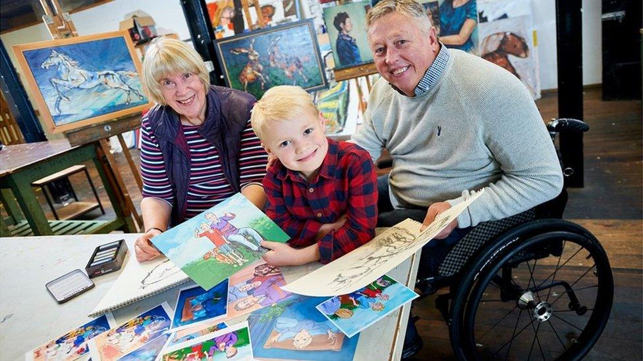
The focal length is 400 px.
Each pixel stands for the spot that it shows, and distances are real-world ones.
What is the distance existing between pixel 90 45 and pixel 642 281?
9.91 feet

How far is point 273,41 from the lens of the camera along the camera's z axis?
2264 mm

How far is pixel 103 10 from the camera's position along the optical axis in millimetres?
3334

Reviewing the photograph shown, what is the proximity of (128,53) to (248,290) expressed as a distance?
6.90ft

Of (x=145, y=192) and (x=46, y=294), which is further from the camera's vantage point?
(x=145, y=192)

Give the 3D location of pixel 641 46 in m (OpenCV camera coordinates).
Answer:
(2.82, -1.18, 3.53)

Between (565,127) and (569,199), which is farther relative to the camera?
(569,199)

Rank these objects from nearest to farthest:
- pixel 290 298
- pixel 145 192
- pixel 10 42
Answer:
pixel 290 298 < pixel 145 192 < pixel 10 42

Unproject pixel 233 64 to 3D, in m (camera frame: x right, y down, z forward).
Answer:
(-0.50, -0.66, 2.27)

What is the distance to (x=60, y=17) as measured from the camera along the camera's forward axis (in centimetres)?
235

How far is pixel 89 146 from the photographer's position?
9.37 feet

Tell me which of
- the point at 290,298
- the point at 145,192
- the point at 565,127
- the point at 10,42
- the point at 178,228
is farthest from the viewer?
the point at 10,42

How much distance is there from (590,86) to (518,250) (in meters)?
4.04

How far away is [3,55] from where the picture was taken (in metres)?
3.70

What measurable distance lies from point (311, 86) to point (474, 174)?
1336 mm

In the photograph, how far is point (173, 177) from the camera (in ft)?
5.02

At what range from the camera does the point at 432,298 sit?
1915 mm

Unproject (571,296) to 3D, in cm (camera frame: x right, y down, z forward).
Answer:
(91, 42, 146)

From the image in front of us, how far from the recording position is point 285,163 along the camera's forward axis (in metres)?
1.01

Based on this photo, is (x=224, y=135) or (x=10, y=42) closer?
(x=224, y=135)

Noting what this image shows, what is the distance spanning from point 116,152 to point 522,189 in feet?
21.8

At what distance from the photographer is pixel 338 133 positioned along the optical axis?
106 inches

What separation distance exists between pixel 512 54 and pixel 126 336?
168 inches
